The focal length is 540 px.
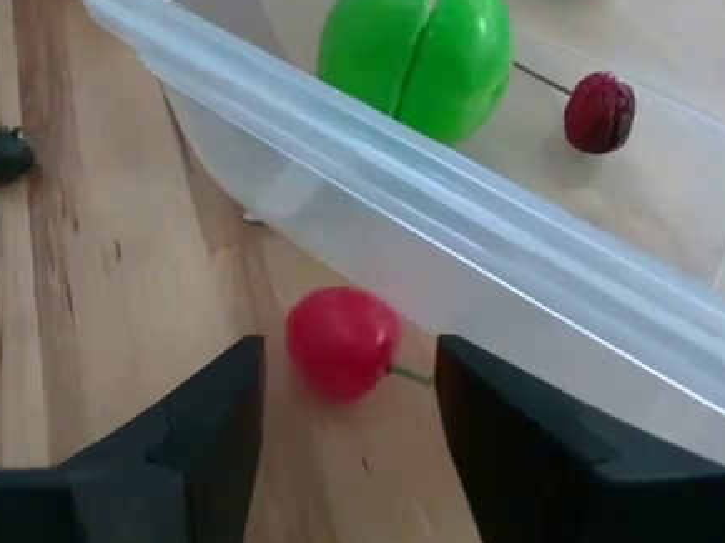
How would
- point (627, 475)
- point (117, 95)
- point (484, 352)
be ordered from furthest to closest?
1. point (117, 95)
2. point (484, 352)
3. point (627, 475)

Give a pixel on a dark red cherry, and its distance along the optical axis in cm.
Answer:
(599, 112), 16.6 cm

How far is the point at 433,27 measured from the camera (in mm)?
128

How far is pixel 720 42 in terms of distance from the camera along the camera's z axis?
0.22 metres

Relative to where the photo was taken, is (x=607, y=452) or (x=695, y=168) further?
(x=695, y=168)

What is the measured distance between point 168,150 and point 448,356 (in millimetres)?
108

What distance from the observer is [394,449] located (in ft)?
0.40

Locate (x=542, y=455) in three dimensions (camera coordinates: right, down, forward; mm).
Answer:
(22, 23, 71)

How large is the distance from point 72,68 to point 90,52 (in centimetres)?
1.0

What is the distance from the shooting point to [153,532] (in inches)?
1.85

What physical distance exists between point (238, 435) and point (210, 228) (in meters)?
0.08

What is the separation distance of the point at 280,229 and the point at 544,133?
0.10 m

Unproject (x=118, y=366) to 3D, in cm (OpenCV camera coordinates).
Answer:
(-5.8, 2.3, 12.3)

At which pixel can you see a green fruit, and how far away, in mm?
[416,45], 130 mm

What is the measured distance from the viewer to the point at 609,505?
0.193ft

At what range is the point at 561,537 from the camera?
0.07 meters

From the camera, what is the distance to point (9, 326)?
124mm

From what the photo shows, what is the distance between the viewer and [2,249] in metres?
0.13
